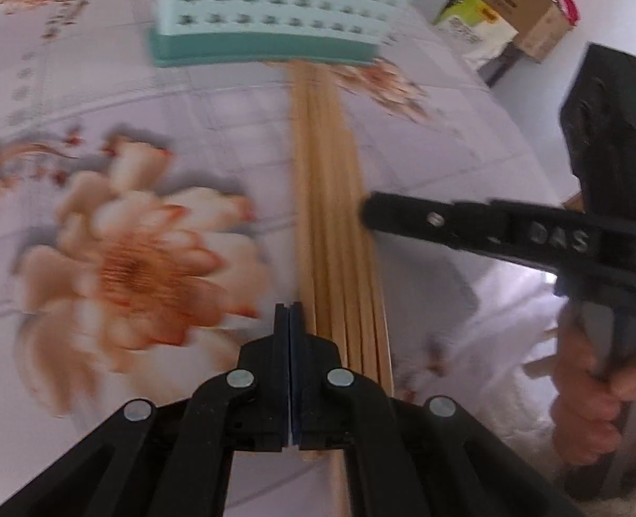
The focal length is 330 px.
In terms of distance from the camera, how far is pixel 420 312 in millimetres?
157

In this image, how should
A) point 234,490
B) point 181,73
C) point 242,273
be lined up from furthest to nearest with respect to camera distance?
point 181,73 > point 242,273 > point 234,490

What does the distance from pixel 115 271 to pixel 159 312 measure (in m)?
0.025

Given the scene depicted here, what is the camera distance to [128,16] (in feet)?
0.552

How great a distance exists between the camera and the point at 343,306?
0.448 feet

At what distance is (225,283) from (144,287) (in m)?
0.033

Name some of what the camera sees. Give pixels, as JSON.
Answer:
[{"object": "flowered table", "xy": [18, 383]}]

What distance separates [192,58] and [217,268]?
139mm

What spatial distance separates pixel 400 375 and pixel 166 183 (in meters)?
0.137

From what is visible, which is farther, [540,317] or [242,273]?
[540,317]

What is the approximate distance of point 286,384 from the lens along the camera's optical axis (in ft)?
0.263

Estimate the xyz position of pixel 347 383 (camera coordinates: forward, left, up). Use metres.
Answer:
(0.078, -0.008, -0.032)

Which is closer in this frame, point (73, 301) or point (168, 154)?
point (73, 301)

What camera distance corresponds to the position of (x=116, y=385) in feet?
0.302

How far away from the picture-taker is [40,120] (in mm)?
114

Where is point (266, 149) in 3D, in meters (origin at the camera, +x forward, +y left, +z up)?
(0.161, 0.027, 0.057)

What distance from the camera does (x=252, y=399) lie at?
74 mm

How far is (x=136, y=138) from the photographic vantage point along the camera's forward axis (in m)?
0.134
